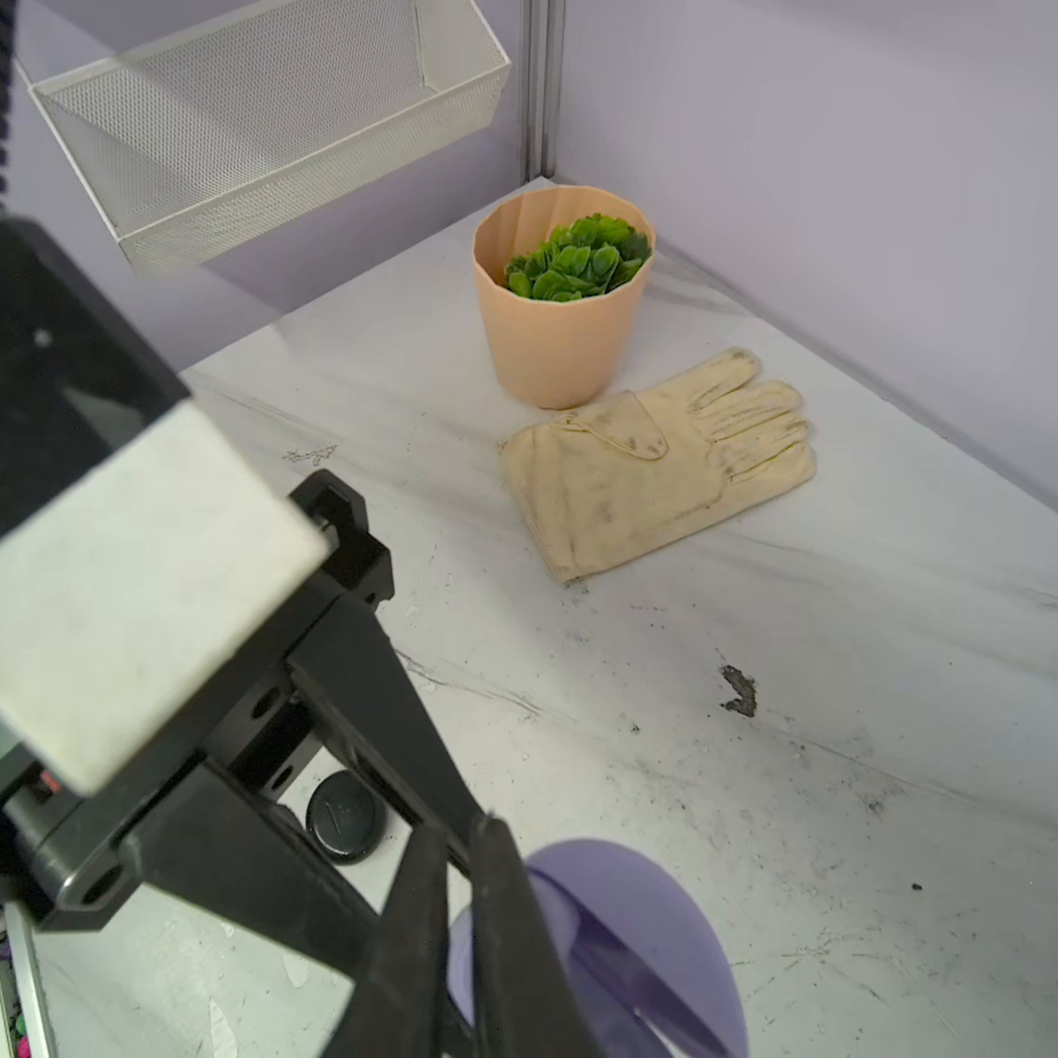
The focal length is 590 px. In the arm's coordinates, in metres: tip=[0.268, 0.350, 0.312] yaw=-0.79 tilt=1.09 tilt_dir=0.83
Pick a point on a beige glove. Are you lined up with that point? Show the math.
Beige glove: pixel (640, 468)
Going straight down, the gripper lands at: (494, 929)
Offset right in the image ≈ 0.133 m
Offset up in the image ≈ 0.286 m
Image right, in the arm's axes = (cos(yaw), sin(yaw)) = (cos(-0.79), sin(-0.79)) = (0.704, -0.710)
Image up, in the arm's axes = (-sin(yaw), cos(yaw)) = (0.710, 0.704)
Move = offset right × image right + offset up × image up = 0.133 × (0.704, -0.710) + 0.286 × (0.710, 0.704) = (0.297, 0.107) m
Goal = tip + move = (0.268, 0.350) + (0.297, 0.107) = (0.565, 0.457) m
Distance to move = √(0.297² + 0.107²) = 0.316 m
Lined up (within 0.02 m)? 0.316 ≥ 0.02, so no
